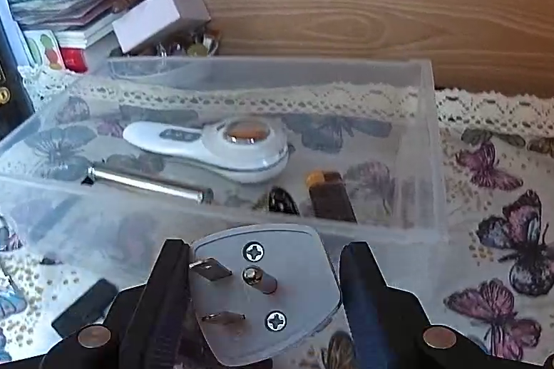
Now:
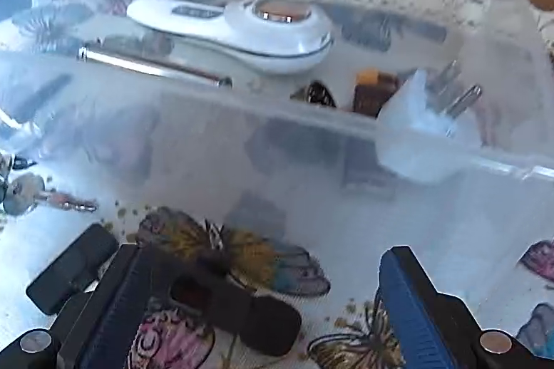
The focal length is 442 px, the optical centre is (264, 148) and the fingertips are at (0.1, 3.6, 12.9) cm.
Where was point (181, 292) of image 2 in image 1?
[185, 349]
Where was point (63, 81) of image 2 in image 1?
[76, 199]
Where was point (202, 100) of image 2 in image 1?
[189, 212]
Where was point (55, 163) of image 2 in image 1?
[76, 261]
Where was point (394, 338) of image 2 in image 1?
out of view
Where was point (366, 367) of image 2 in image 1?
out of view
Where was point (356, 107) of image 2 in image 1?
[312, 204]
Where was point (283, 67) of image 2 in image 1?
[252, 178]
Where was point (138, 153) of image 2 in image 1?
[141, 251]
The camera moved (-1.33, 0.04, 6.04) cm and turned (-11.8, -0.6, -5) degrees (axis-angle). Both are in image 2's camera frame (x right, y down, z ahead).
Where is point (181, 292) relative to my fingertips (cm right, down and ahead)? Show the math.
Match in image 1: (185, 349)
Lens distortion: too large to triangulate
Depth ≈ 14.2 cm
Right of the camera ≈ -2.8 cm
Down from the camera ≈ 4.9 cm
From the fingertips = (right, down, depth) − fingertips = (-2.8, 4.9, 14.2) − (0.1, 3.6, 12.9) = (-2.9, 1.3, 1.3) cm
Between the fingers? maybe
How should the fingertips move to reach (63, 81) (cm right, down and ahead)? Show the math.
Match in image 1: (76, 199)
Lens distortion: too large to triangulate
Depth ≈ 14.2 cm
Right of the camera ≈ -7.0 cm
Down from the camera ≈ -2.3 cm
From the fingertips = (right, down, depth) − fingertips = (-7.0, -2.3, 14.2) − (0.1, 3.6, 12.9) = (-7.1, -5.9, 1.3) cm
Between the fingers? no
